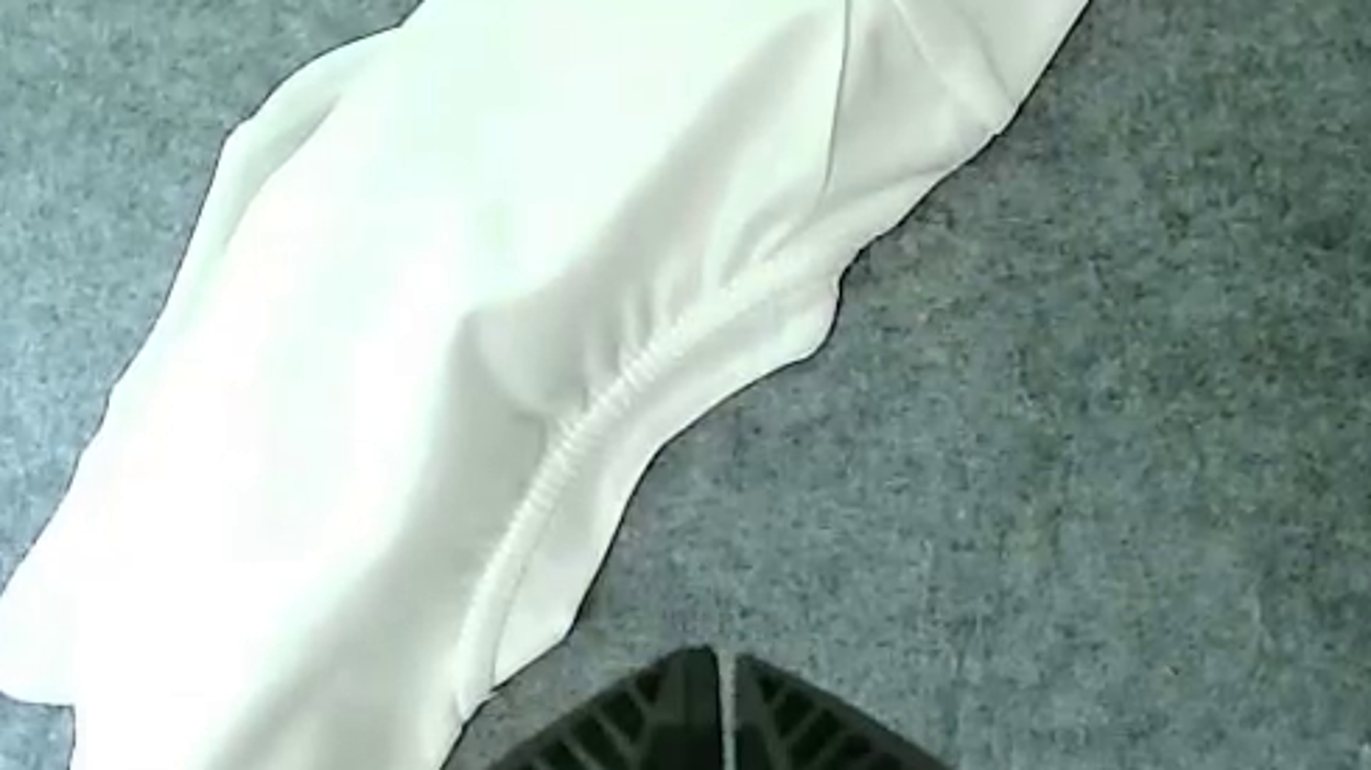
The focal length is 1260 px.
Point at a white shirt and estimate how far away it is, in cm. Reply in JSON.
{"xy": [516, 365], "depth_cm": 27.7}
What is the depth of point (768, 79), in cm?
27.1
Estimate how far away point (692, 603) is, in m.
0.308
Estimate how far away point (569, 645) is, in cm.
31.4
